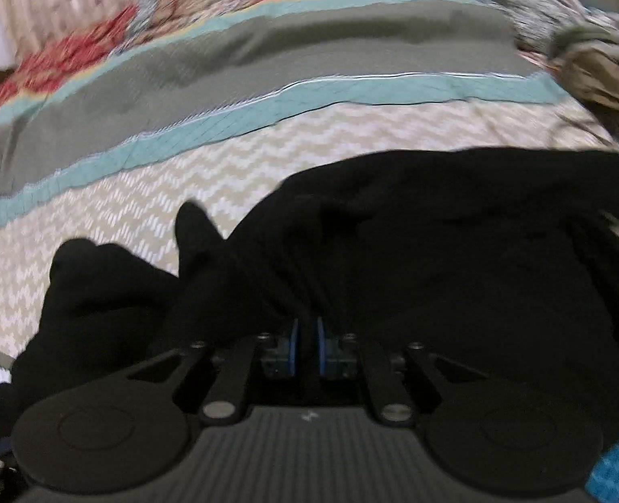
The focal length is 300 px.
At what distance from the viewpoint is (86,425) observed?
0.04m

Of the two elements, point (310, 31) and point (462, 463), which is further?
point (310, 31)

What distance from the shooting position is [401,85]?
0.36m

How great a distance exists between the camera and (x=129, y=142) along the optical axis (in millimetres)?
433

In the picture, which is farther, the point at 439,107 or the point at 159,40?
the point at 159,40

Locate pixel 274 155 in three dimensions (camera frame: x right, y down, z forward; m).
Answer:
(-0.038, -0.102, 0.310)

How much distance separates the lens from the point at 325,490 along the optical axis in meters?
0.04

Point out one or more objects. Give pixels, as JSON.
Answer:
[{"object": "pants", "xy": [435, 243]}]

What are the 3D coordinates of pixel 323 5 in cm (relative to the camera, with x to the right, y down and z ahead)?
(2.7, -48.3, 44.7)

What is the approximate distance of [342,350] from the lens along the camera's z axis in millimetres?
100

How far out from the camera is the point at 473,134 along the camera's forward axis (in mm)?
277

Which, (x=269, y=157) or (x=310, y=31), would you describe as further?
(x=310, y=31)

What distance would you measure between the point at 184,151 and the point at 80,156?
0.32 m

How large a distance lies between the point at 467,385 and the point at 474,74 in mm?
482

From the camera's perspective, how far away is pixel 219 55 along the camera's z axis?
1.516ft

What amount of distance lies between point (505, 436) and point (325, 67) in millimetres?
510

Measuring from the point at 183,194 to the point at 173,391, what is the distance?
11.33 inches

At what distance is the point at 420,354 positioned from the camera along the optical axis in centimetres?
8.3
